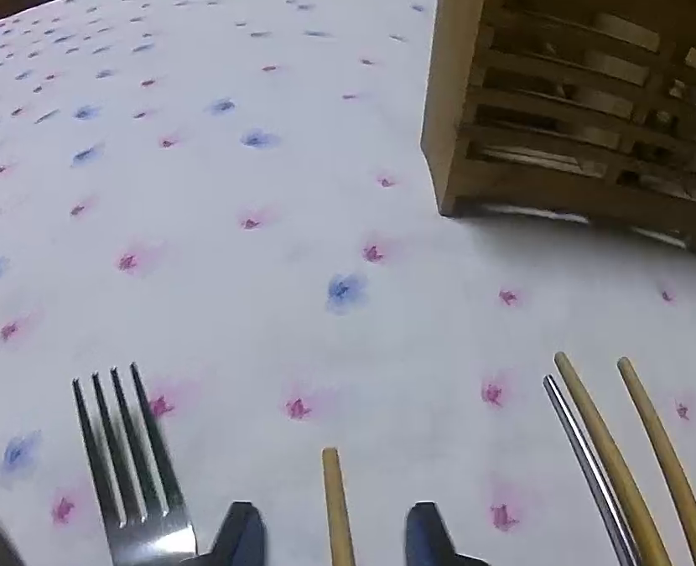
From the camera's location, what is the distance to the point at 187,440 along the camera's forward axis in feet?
0.422

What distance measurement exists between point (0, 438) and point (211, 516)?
7.0 cm

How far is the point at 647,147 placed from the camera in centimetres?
18.2

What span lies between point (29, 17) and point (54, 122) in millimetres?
254

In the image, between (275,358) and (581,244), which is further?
(581,244)

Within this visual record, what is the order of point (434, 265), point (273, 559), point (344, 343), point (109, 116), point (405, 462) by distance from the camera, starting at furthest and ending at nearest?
point (109, 116), point (434, 265), point (344, 343), point (405, 462), point (273, 559)

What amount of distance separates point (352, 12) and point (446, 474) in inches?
13.99

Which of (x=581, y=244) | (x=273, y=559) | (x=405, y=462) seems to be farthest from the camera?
(x=581, y=244)

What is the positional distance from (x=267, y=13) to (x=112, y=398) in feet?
1.080

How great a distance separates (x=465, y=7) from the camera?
0.161 metres

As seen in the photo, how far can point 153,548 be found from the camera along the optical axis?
10.7 cm

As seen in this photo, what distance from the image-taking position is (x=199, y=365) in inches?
5.71

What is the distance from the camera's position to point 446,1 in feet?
0.609

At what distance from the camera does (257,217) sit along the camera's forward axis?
0.626ft

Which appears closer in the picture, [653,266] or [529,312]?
[529,312]

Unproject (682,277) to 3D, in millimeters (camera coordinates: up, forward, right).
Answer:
(10, 200, 150)

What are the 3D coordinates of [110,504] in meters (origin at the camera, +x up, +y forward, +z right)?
(-0.054, 0.113, -0.061)

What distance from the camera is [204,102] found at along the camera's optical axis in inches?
9.95

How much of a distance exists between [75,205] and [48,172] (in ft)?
0.123

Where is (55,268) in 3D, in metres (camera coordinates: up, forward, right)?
(0.009, 0.168, -0.105)

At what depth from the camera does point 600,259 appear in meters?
0.198

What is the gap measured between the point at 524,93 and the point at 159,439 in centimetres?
16.0
